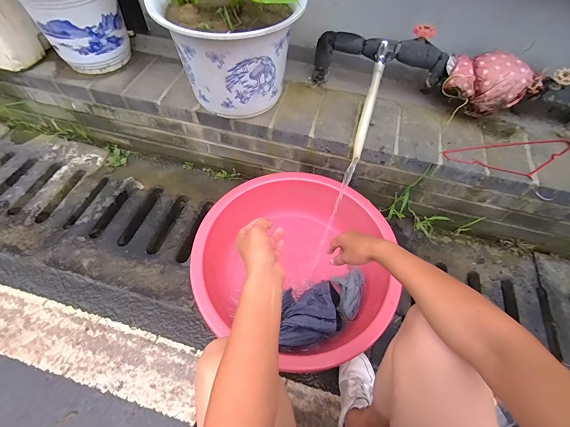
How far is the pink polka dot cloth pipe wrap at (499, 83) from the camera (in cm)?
78.4
